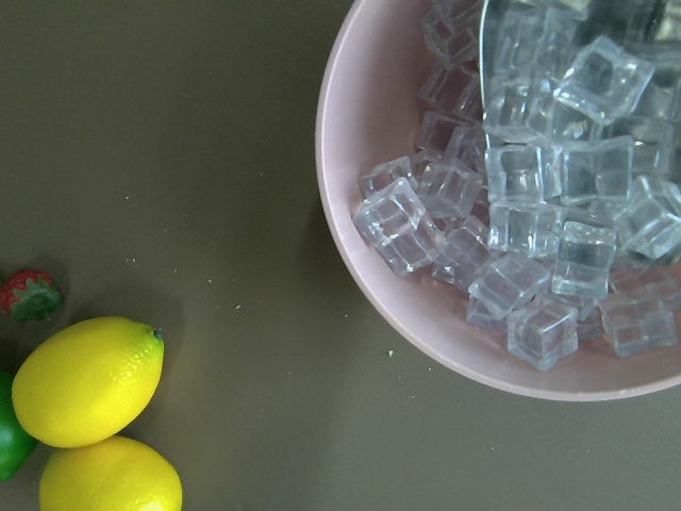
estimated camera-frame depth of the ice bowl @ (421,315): 22.4 cm
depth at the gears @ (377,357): gears not visible
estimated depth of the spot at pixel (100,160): 31.0 cm
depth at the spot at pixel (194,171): 30.4 cm
